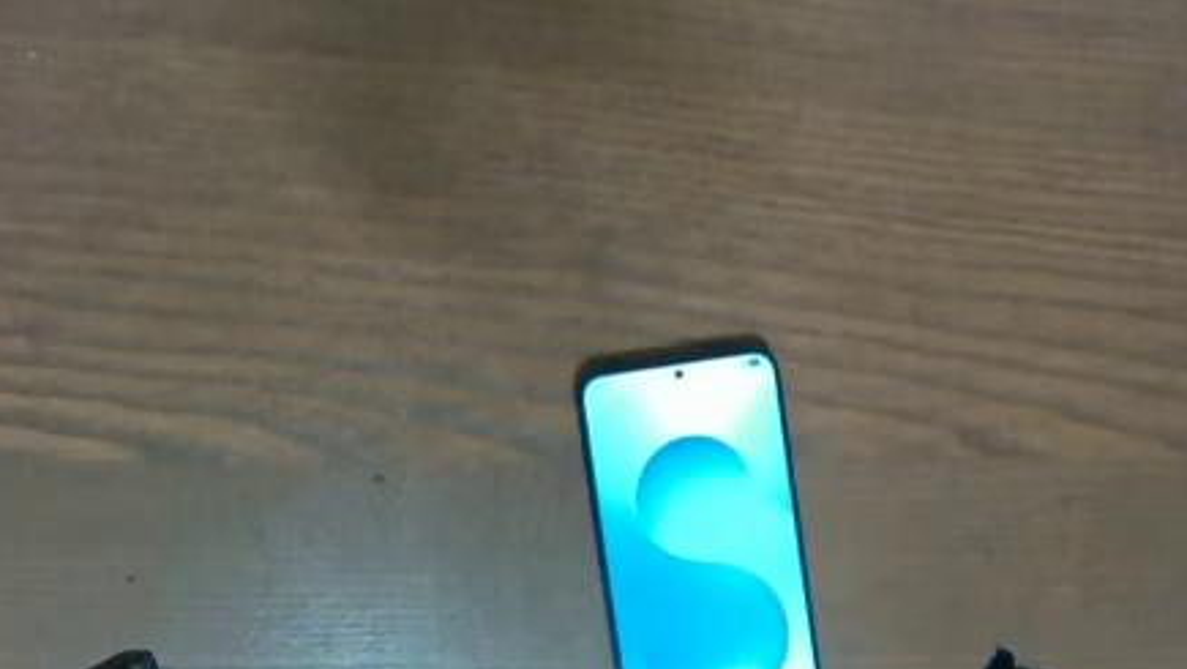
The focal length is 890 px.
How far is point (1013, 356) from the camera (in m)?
0.349
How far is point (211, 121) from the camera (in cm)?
30.3
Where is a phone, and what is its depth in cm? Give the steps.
Location: (680, 405)
Endpoints: (605, 580), (802, 552)
Apparent size = sqrt((802 - 605)^2 + (580 - 552)^2) = 199 px
Real size ≈ 7.3 cm
Distance = focal length * real size / apparent size = 890 * 7.3 / 199 = 32.6 cm
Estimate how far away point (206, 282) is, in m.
0.303
